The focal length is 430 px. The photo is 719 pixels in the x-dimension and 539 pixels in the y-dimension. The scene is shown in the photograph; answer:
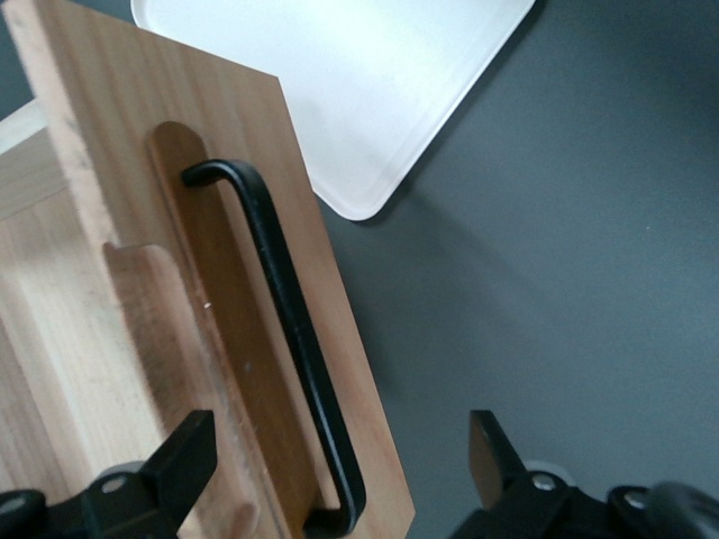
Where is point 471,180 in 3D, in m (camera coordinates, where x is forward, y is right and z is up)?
(0.387, 0.095, 0.080)

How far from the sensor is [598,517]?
0.091 meters

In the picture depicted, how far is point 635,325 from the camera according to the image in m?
0.359

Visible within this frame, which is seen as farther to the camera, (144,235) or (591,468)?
(591,468)

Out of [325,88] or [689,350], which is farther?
[325,88]

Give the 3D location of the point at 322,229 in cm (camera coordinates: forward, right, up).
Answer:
(27.2, -2.6, 2.5)

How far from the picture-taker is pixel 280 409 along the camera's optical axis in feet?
0.632

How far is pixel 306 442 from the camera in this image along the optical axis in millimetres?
203

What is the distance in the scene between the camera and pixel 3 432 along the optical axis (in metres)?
0.340

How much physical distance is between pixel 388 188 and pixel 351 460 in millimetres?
285

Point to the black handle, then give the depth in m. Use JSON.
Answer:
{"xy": [288, 325], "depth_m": 0.166}

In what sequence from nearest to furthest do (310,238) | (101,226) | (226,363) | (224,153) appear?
1. (101,226)
2. (226,363)
3. (224,153)
4. (310,238)

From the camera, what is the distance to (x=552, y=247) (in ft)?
1.218

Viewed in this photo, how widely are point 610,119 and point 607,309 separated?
154 millimetres

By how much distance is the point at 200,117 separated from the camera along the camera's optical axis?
7.65 inches

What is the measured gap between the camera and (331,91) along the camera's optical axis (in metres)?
0.418

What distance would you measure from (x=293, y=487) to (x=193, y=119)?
16.8 cm

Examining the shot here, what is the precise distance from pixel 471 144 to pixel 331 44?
0.539ft
